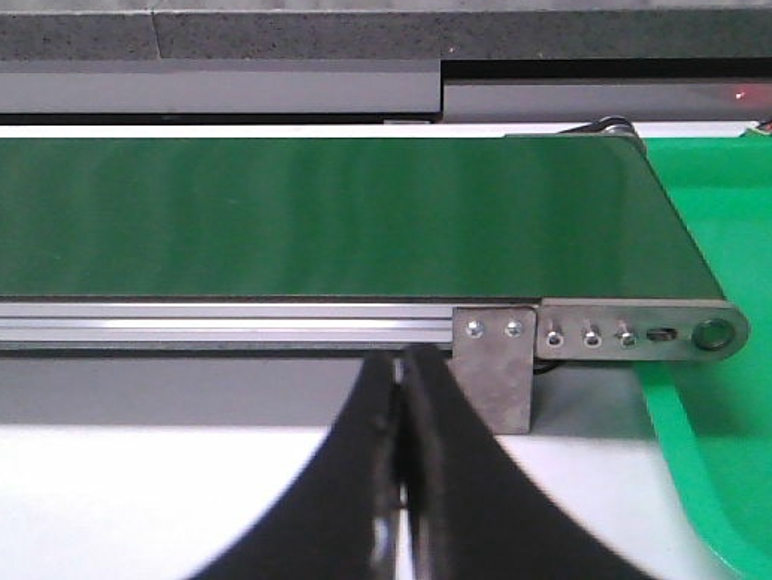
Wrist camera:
> Fingertips: closer than 180 millimetres to the green tray near <766, 431>? Answer yes or no.
no
